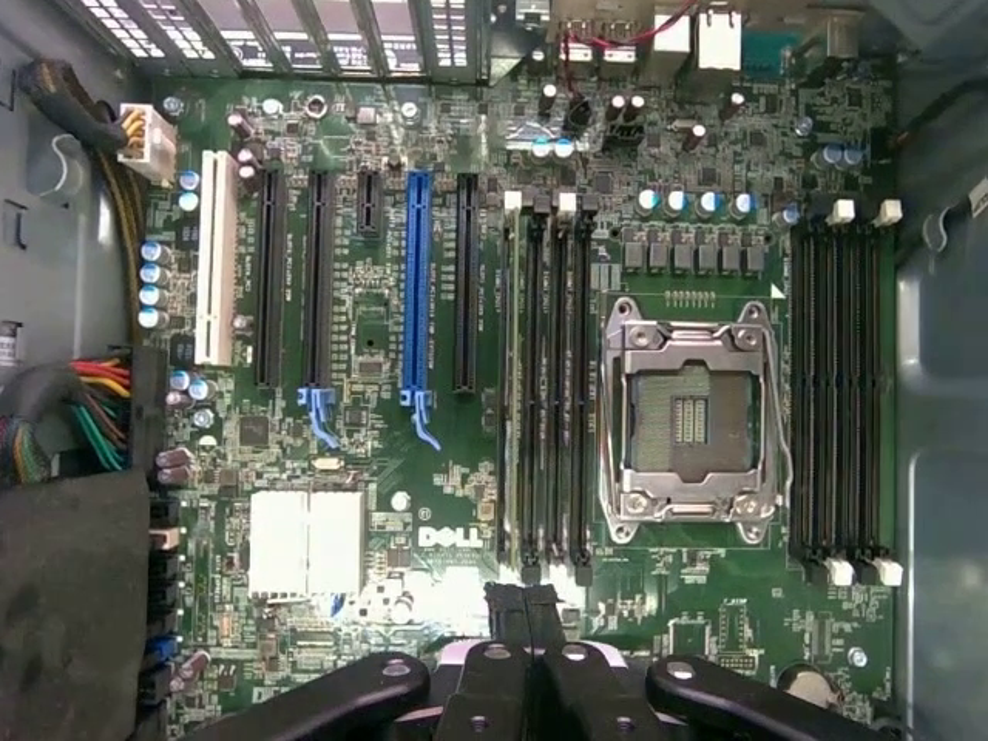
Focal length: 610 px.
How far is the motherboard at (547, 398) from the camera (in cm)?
25.6
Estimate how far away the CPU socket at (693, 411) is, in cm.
25.6
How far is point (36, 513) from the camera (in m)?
0.171
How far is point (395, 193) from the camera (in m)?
0.259
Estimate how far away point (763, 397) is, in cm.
25.4
